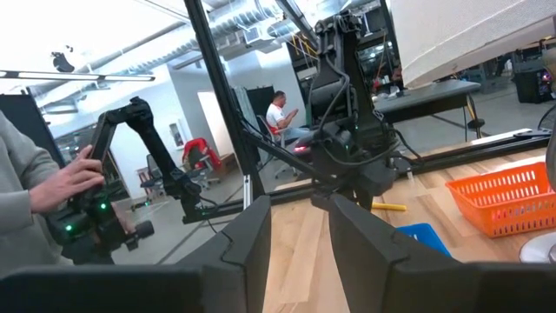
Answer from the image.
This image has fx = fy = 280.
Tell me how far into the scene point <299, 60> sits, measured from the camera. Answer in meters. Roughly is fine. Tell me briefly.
4.8 meters.
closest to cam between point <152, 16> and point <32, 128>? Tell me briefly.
Going with point <32, 128>.
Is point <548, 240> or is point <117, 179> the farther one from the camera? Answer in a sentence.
I think point <117, 179>.
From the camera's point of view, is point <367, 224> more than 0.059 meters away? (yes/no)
yes
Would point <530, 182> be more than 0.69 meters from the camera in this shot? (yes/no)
no
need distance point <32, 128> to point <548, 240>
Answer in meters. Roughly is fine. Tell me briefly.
Roughly 2.6 meters in a straight line.
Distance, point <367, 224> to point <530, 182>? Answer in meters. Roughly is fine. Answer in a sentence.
I get 0.5 meters.
